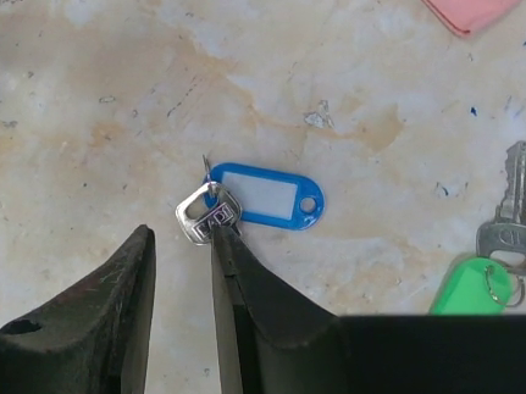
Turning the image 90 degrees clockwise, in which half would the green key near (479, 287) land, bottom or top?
bottom
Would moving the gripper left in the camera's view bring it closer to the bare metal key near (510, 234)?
no
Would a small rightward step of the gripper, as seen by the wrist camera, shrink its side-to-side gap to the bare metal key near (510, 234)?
yes
